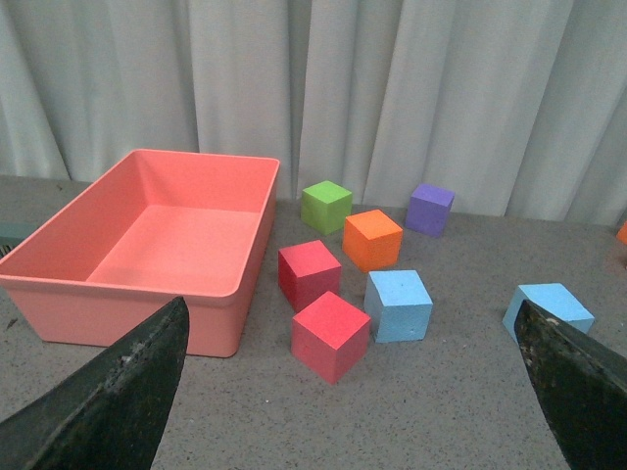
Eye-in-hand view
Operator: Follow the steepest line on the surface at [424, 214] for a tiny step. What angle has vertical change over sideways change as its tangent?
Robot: 88 degrees
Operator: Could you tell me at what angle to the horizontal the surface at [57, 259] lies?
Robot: 88 degrees
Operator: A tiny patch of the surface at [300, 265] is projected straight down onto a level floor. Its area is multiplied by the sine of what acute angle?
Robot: 89 degrees
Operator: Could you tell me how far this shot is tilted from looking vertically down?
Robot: 57 degrees
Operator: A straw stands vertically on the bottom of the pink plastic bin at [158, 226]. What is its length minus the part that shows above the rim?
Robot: 10.1 cm
